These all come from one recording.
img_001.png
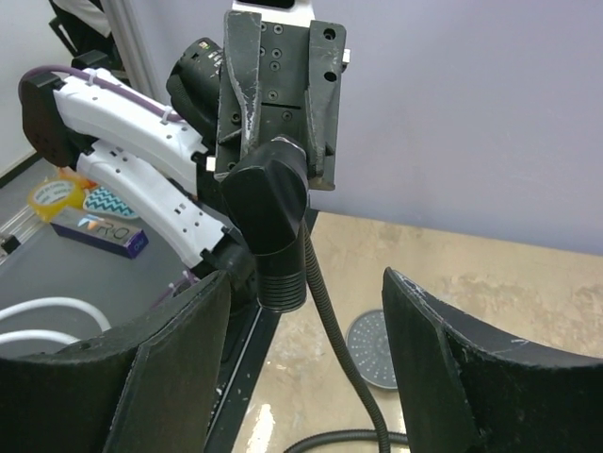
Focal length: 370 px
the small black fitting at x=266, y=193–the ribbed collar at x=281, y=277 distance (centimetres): 4.8
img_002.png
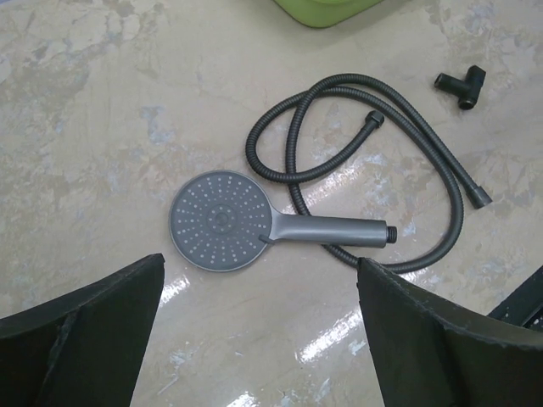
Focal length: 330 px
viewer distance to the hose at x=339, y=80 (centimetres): 44.6
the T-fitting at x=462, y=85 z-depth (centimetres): 46.3
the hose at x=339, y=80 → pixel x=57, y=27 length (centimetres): 39.0
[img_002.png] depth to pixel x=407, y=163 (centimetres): 44.8
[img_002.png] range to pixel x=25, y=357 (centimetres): 6.6
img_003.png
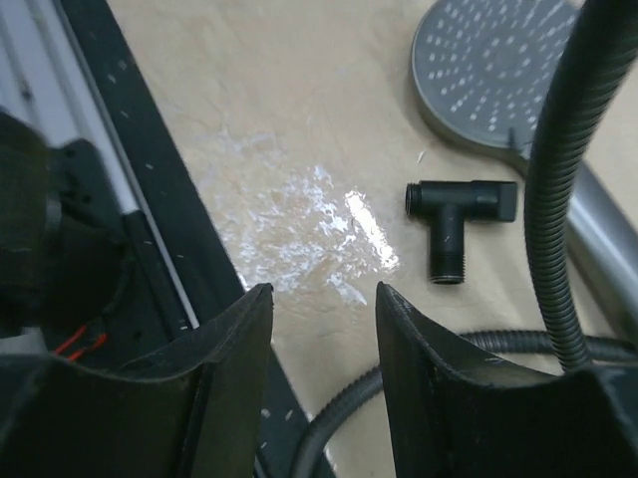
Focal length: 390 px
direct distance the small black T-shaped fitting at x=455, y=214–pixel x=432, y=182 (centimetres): 2.5
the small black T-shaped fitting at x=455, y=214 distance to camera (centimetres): 23.2
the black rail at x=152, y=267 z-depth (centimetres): 24.9
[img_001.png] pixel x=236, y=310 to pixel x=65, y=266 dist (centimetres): 35.9
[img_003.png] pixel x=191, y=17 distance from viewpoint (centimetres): 30.9
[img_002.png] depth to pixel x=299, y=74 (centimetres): 46.4
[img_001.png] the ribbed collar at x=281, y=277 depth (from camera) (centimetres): 14.0
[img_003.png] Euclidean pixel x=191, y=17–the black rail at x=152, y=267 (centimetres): 20.5
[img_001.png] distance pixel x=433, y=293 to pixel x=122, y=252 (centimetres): 56.3
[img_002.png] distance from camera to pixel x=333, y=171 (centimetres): 43.3
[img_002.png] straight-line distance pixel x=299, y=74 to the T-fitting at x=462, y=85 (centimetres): 23.1
